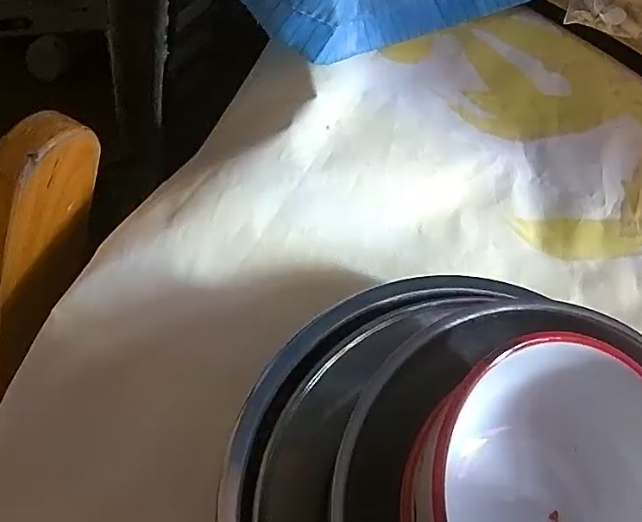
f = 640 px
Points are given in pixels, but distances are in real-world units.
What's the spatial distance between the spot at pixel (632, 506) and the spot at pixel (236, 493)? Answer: 11 cm
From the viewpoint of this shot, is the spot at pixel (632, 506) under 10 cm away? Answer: no
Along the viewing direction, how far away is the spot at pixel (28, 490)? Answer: 16 cm
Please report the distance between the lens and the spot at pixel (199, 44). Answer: 26 cm
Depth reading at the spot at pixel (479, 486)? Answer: 16 cm
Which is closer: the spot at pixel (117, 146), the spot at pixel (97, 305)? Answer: the spot at pixel (97, 305)
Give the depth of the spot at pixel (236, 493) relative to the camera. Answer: 16 cm
